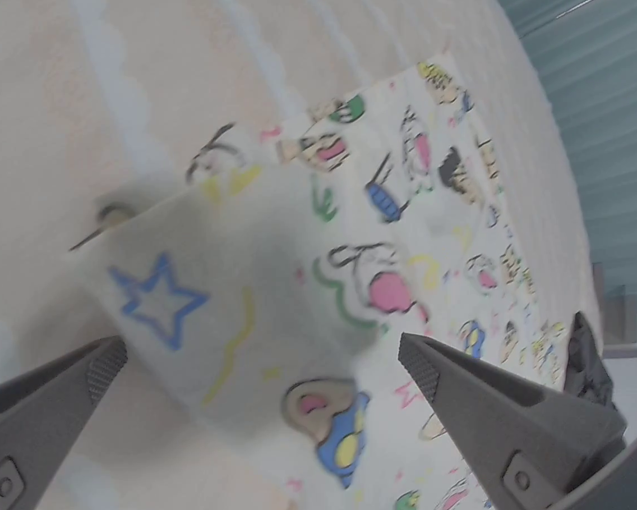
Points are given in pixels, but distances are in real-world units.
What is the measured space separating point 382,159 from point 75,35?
6.89 inches

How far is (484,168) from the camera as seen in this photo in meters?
0.282

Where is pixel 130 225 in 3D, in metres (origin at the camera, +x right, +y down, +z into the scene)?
(-0.061, -0.008, 0.082)

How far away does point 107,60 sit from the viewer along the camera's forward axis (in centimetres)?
7.8

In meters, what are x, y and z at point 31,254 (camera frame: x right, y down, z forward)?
(-0.089, 0.004, 0.065)

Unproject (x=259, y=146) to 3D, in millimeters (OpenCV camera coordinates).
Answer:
(-26, -48, 122)

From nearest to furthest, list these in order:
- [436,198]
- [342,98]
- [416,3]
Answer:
[342,98]
[436,198]
[416,3]

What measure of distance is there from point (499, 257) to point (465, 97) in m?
0.164

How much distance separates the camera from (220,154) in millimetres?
109

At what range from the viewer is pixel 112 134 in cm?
8.2

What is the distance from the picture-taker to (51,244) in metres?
0.069

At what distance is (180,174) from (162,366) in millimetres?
70

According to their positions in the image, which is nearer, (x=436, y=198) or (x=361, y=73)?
(x=361, y=73)

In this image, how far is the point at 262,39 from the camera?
12.6cm

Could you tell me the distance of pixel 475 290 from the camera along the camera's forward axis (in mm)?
244

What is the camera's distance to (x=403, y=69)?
0.691 ft

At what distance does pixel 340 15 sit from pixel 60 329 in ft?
0.808

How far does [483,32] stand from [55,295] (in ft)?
2.268

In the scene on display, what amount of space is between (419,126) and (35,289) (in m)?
0.244

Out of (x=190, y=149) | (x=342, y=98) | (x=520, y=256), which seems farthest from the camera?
(x=520, y=256)

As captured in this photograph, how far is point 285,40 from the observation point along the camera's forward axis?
5.36 inches

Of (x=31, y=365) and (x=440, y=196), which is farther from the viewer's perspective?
(x=440, y=196)

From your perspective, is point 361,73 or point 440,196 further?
point 440,196
